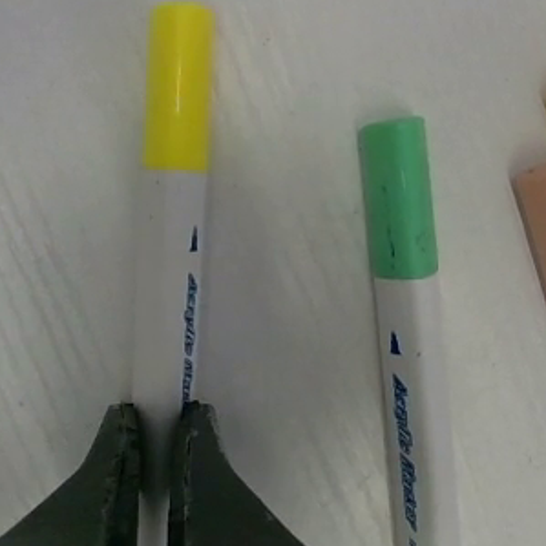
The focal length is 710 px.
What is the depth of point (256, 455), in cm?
15.4
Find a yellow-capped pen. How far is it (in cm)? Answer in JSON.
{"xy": [172, 283], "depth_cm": 13.8}
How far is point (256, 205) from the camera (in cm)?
14.5
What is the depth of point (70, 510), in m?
0.09
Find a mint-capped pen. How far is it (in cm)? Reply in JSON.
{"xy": [409, 393], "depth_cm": 14.6}
